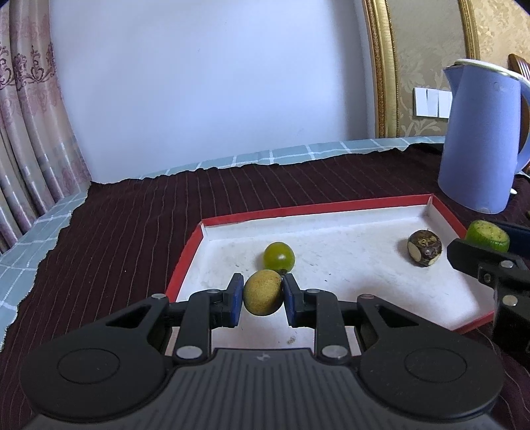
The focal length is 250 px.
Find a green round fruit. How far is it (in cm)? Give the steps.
Location: (278, 257)
Endpoints: (264, 251), (294, 264)
Size in the image = sqrt((294 - 264)^2 + (264 - 251)^2) = 33 px
Actual size: about 3.2 cm
Distance from the camera = focal length * actual size / size in the image = 250 * 3.2 / 33 = 24.2 cm
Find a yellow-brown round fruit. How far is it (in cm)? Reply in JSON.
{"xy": [262, 291], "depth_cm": 12.7}
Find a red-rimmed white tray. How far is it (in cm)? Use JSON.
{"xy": [348, 247], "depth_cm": 27.4}
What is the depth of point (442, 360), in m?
0.046
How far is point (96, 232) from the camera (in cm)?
40.2
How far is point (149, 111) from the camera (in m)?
0.794
